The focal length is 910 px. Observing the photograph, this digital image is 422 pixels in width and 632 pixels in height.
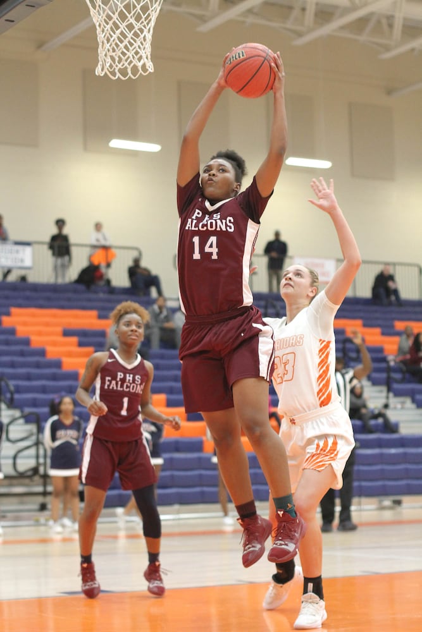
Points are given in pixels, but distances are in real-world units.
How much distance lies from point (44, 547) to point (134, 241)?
46.1 feet

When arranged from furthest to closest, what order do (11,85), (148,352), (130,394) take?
(11,85)
(148,352)
(130,394)

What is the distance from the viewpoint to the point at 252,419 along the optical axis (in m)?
4.23

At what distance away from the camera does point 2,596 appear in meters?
6.10

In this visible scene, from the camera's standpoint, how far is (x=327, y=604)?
18.0 ft

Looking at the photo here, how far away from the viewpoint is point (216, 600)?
226 inches

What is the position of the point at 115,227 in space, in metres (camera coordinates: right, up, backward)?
(-2.36, 2.20, -22.61)

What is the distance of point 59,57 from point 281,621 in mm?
19020

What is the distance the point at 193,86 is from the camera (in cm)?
2322

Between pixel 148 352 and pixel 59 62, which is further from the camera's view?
pixel 59 62

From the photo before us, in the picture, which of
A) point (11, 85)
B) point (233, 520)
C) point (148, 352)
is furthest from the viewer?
point (11, 85)

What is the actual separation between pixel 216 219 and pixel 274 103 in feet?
2.14

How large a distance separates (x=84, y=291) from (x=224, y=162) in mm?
15486

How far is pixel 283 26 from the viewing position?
858 inches

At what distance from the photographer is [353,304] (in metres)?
22.8

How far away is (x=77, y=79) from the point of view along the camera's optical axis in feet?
72.1

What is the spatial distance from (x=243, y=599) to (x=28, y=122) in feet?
57.6

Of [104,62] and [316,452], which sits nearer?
[316,452]

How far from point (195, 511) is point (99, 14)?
26.2 feet

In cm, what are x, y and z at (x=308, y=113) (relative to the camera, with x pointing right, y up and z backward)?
(262, 545, -2458)

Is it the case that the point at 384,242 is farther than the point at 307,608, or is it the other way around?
the point at 384,242

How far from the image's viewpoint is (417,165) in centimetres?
2648

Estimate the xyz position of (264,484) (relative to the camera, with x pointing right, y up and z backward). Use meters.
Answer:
(0.77, -2.42, -13.12)
